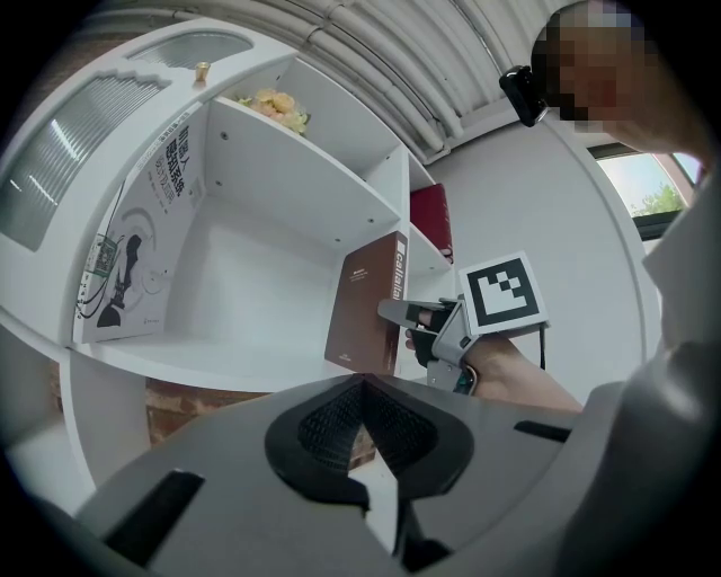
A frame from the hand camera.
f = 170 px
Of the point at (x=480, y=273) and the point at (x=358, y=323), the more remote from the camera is the point at (x=358, y=323).
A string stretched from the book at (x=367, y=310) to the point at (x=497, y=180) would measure 1113mm.
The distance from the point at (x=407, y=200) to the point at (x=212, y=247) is 455mm.
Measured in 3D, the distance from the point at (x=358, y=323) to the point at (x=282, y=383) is 167mm.
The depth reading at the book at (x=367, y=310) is 290mm.
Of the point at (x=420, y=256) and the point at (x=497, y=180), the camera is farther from the point at (x=497, y=180).
